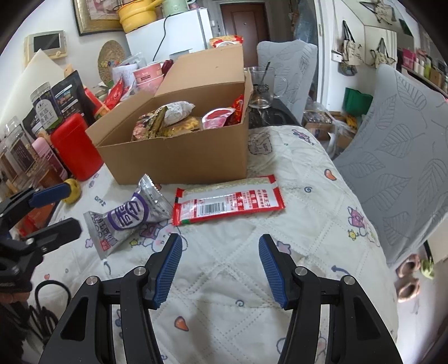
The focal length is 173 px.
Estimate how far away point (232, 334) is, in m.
0.11
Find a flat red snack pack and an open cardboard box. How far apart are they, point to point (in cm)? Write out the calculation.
Flat red snack pack: at (228, 203), depth ~ 20.4 cm
Open cardboard box: at (179, 159), depth ~ 21.2 cm
Offset in the image plane ~ 8.2 cm
Depth offset = 21.2 - 20.4 = 0.8 cm
Distance = sqrt(offset in the image plane**2 + depth offset**2) = sqrt(8.2**2 + 0.8**2) = 8.2 cm
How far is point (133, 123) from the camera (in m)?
0.31
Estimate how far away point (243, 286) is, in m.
0.14
